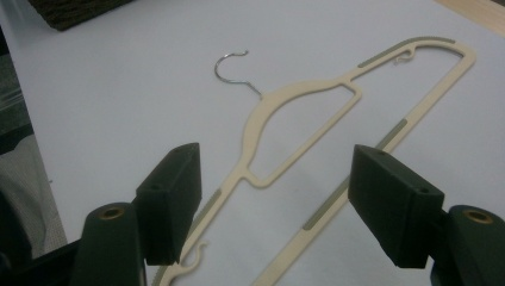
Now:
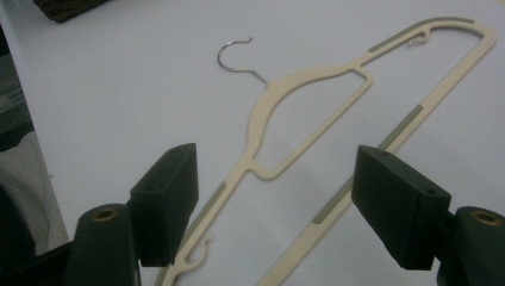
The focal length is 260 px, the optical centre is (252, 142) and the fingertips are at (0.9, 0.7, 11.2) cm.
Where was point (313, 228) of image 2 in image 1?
[303, 234]
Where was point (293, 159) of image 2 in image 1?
[286, 167]
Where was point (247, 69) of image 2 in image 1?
[242, 81]
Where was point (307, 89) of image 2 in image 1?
[300, 102]
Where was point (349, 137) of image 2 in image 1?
[340, 147]
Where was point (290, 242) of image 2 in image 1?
[280, 247]
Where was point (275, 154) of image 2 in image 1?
[269, 163]
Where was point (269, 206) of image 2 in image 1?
[262, 213]
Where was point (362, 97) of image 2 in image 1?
[352, 109]
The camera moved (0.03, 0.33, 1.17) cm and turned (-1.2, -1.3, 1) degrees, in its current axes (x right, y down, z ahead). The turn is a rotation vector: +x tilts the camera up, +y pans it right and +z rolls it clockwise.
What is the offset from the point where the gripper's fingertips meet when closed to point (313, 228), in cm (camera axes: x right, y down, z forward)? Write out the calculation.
Same point in image 1: (303, 234)
Lens distortion: small
With the camera's turn undone = (303, 234) rotated by (1.2, 1.3, -1) degrees = (310, 227)
Shift in x = 310 - 313 = -3 px, too small to triangulate
Estimated depth ≈ 19.4 cm
Right of the camera = (x - centre x) * depth / focal length = (313 - 252) * 19.4 / 260 = 4.6 cm
Down from the camera = (y - centre y) * depth / focal length = (228 - 142) * 19.4 / 260 = 6.4 cm
From the fingertips = (right, down, depth) - fingertips = (4.6, 6.4, 19.4) - (0.9, 0.7, 11.2) = (3.7, 5.7, 8.2) cm
Is that point where the fingertips would close? no
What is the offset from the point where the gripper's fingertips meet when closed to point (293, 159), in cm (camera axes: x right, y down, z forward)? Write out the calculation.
Same point in image 1: (286, 167)
Lens distortion: small
With the camera's turn undone = (286, 167) rotated by (1.2, 1.3, -1) degrees = (292, 161)
Shift in y = 161 - 159 = 2 px, too small to triangulate
Estimated depth ≈ 22.2 cm
Right of the camera = (x - centre x) * depth / focal length = (293 - 252) * 22.2 / 260 = 3.5 cm
Down from the camera = (y - centre y) * depth / focal length = (159 - 142) * 22.2 / 260 = 1.5 cm
From the fingertips = (right, down, depth) - fingertips = (3.5, 1.5, 22.2) - (0.9, 0.7, 11.2) = (2.6, 0.8, 11.0) cm
Is that point where the fingertips would close? no
